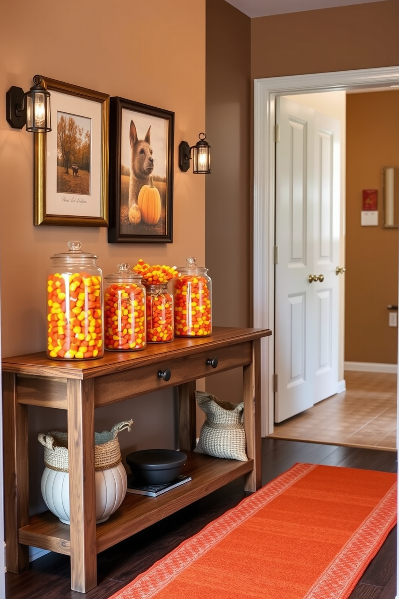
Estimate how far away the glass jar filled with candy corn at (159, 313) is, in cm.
294.5
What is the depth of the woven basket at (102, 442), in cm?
253.1
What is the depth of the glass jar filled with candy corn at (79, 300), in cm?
243.9
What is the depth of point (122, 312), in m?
2.688
